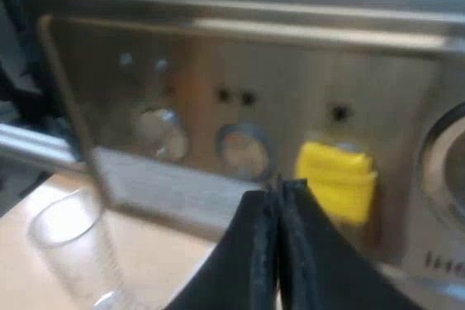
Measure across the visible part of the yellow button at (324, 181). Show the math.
Actual size ≈ 2.1 cm
Opposite edges: (295, 174), (374, 194)
Apparent size = √((374 − 295)² + (194 − 174)²) = 81 px
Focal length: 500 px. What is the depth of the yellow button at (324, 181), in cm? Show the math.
Distance from the camera = focal length × actual size / apparent size = 500 × 2.1 / 81 = 13.0 cm
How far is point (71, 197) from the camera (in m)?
0.395
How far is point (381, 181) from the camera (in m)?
0.131
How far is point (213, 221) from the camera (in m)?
0.169
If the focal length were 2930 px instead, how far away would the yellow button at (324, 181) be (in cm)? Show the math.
Distance from the camera = focal length × actual size / apparent size = 2930 × 2.1 / 81 = 76.0 cm
